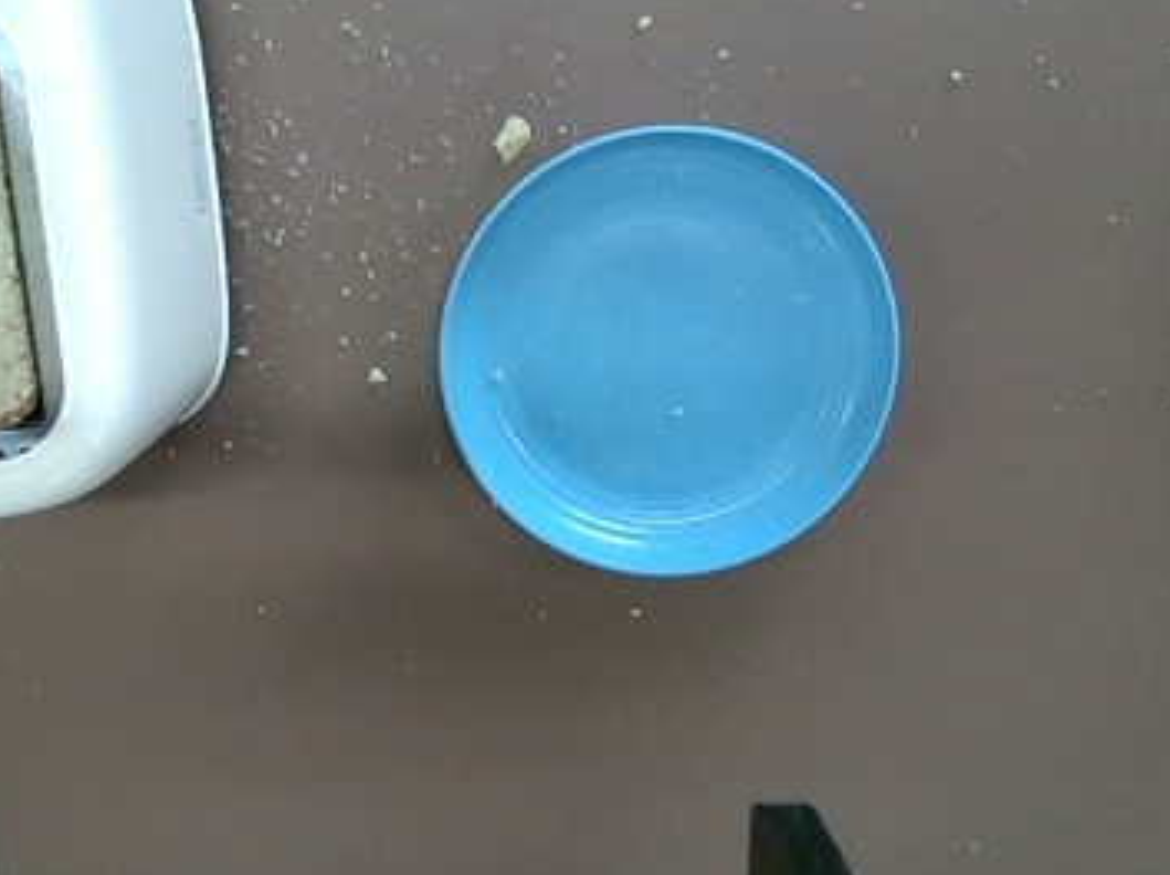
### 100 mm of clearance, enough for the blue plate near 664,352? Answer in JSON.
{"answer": false}

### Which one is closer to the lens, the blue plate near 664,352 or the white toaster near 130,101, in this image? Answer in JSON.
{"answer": "white toaster"}

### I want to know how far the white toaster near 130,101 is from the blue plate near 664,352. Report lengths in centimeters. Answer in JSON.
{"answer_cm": 25.8}

